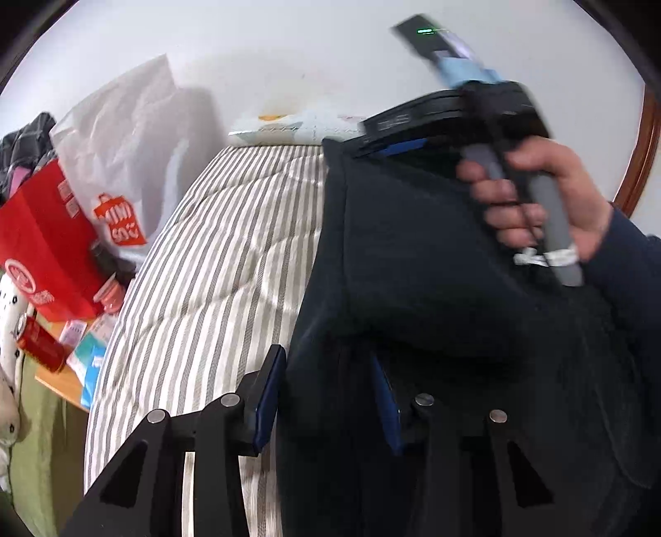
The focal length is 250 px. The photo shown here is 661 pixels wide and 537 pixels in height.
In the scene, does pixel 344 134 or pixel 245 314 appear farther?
pixel 344 134

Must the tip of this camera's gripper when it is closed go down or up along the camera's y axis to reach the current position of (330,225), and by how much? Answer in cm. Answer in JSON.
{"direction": "up", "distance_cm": 7.1}

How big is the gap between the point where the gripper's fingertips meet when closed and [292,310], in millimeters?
31

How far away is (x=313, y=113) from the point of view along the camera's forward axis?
285mm

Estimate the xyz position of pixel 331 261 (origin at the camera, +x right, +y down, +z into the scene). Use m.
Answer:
(0.002, -0.013, 0.138)

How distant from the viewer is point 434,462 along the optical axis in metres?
0.05

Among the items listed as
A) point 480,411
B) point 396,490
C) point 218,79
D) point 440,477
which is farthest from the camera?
point 218,79

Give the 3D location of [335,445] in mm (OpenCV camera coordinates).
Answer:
(3, 67, 91)

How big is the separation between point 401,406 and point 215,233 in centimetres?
17.7

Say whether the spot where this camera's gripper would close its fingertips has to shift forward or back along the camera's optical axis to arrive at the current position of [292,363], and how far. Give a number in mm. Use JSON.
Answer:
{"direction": "back", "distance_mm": 22}

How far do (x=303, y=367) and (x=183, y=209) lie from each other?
191mm

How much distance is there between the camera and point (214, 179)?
0.24m

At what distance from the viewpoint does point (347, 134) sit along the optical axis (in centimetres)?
27.8

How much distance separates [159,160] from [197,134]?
0.07 m

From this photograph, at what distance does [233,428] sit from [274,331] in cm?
7.0

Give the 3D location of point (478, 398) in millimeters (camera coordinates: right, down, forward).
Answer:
(77, 58, 104)

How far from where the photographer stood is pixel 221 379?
0.12 metres

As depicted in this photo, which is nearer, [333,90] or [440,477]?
[440,477]

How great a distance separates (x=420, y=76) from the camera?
0.797 ft

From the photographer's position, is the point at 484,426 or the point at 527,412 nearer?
the point at 484,426

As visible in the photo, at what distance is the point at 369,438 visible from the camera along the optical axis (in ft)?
0.31

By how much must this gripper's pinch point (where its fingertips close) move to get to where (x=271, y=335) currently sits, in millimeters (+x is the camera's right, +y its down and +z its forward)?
(-30, -7, 2)

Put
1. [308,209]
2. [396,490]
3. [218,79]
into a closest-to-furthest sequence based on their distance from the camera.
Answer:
[396,490]
[308,209]
[218,79]

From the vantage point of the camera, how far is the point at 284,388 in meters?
0.10

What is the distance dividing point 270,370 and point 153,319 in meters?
0.10

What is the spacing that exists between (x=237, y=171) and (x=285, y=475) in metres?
0.27

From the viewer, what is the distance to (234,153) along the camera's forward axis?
0.924 feet
